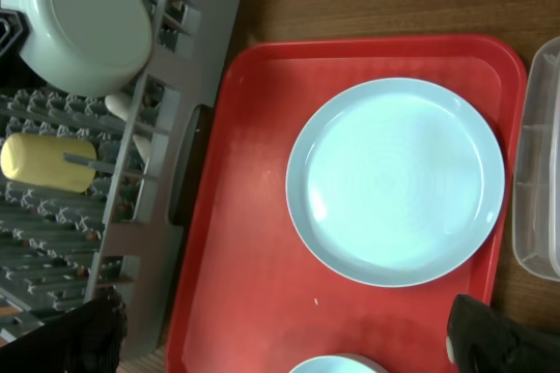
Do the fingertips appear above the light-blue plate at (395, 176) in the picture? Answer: No
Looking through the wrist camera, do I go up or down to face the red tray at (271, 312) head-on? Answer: Down
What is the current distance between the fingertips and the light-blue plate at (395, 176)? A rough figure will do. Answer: 0.24m
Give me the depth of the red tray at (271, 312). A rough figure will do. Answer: 0.34m
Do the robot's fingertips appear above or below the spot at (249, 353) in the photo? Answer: Above
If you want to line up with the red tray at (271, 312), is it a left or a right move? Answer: Left
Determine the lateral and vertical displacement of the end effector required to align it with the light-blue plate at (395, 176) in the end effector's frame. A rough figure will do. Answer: Right: 0.10m, down: 0.05m
